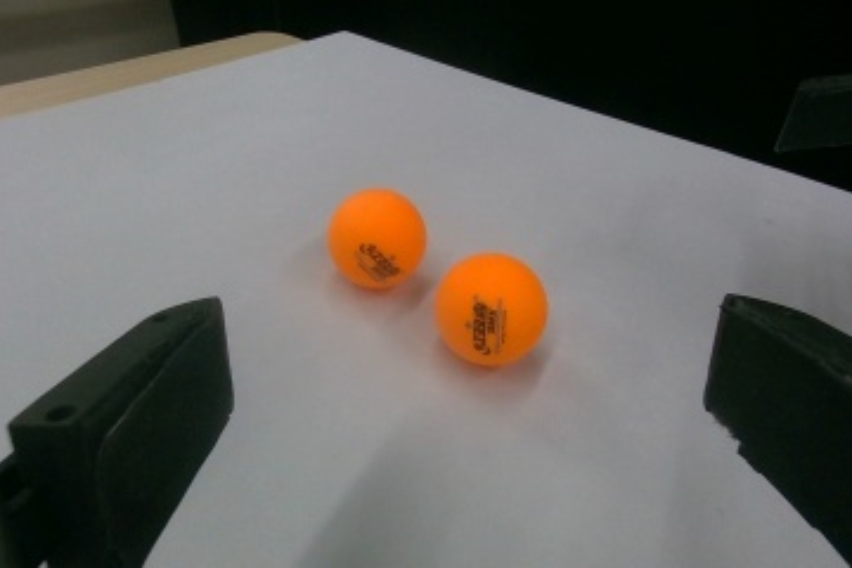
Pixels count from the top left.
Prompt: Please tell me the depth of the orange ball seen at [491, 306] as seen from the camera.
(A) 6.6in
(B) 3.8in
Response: (A)

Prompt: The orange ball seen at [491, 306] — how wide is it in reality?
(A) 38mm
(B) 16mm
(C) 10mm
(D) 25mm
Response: (A)

